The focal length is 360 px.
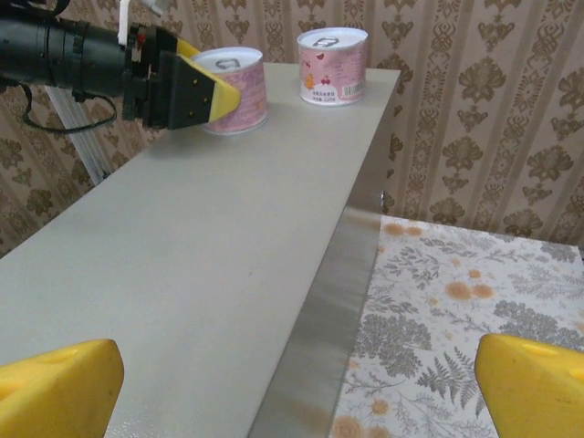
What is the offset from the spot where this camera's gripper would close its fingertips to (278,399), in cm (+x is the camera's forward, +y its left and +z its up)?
(8.7, 0.9, -5.6)

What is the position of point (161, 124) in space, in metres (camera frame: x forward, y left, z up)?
(0.308, 0.115, 0.082)

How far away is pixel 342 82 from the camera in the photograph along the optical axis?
0.375m

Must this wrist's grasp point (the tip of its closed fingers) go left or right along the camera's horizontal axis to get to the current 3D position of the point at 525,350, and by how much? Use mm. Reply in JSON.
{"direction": "right", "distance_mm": 50}

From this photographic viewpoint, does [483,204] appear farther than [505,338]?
Yes

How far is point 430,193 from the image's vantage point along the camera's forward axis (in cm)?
72.9

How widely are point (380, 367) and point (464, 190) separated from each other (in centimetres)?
38.7

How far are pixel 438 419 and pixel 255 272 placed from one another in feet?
1.311

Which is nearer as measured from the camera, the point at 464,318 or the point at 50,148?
the point at 464,318

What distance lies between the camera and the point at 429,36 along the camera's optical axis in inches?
21.80

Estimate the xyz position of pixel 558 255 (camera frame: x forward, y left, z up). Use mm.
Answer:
(661, -496, -68)

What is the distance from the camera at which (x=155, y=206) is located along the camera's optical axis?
275 millimetres

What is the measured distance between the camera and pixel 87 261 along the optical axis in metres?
0.233

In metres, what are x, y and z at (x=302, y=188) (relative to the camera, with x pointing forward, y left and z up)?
(0.279, -0.006, 0.024)

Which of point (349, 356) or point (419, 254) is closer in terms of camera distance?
point (349, 356)

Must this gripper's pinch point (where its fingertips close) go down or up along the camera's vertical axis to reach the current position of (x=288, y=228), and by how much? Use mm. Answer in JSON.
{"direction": "up", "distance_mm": 29}

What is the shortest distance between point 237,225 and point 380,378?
0.380m

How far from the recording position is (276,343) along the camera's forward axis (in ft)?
0.588

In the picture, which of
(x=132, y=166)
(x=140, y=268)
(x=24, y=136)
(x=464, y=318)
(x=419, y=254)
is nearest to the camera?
(x=140, y=268)

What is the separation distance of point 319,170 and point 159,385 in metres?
0.196

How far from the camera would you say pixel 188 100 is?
0.982 feet

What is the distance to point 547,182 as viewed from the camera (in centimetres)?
63.3

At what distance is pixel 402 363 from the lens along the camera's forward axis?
1.719 ft

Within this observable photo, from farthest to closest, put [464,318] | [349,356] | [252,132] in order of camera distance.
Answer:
1. [464,318]
2. [349,356]
3. [252,132]

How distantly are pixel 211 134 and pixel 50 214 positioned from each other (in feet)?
2.579

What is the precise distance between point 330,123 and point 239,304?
0.742 feet

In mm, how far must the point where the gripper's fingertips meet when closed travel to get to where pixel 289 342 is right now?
95
